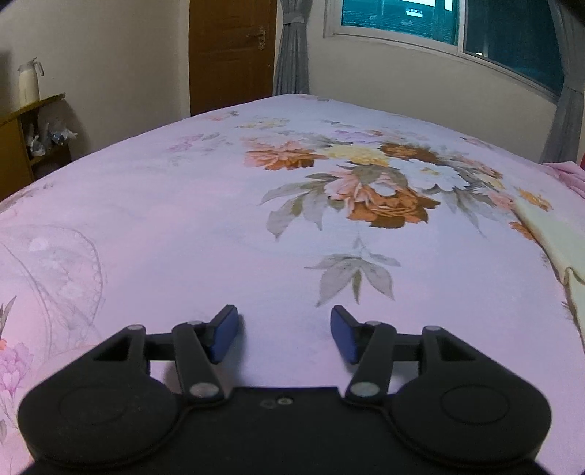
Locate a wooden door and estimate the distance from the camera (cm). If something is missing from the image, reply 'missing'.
(230,48), 162 cm

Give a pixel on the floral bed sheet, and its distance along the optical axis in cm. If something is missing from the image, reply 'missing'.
(182,219), 23 cm

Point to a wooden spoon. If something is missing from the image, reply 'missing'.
missing

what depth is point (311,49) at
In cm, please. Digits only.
143

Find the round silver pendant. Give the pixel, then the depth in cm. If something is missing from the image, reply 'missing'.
missing

